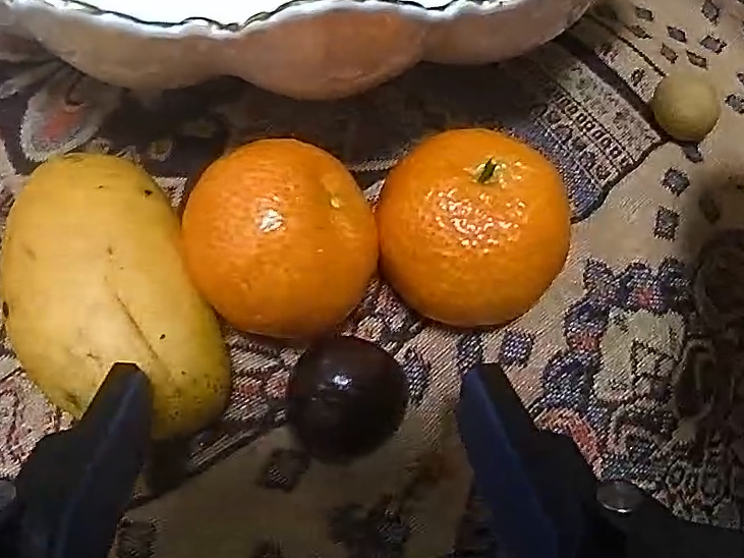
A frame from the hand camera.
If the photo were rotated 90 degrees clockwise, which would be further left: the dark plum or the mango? The dark plum.
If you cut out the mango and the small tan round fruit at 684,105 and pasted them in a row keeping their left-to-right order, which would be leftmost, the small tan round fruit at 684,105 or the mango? The mango.
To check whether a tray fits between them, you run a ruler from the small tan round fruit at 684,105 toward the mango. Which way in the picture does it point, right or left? Left.
